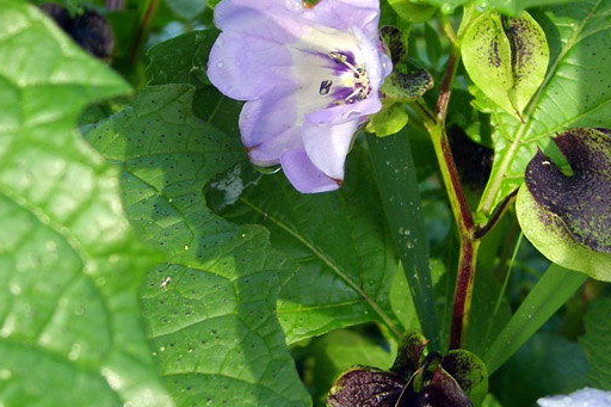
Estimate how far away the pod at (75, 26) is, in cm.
43.0
